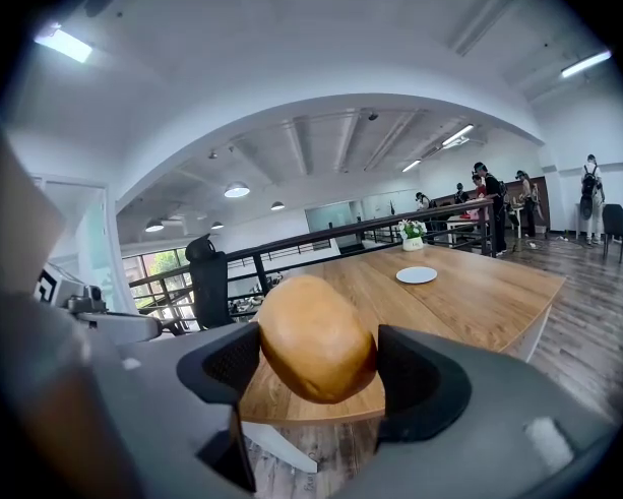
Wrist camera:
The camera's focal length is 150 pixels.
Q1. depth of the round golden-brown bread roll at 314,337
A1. Estimated at 0.07 metres.

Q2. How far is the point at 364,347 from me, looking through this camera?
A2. Depth: 0.07 metres.

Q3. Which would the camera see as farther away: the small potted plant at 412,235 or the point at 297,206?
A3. It would be the point at 297,206.

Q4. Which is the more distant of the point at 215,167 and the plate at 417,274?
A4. My answer is the point at 215,167.

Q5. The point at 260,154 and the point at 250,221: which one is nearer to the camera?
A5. The closer one is the point at 260,154.

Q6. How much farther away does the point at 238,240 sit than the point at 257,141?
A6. Around 2.50 metres deeper.

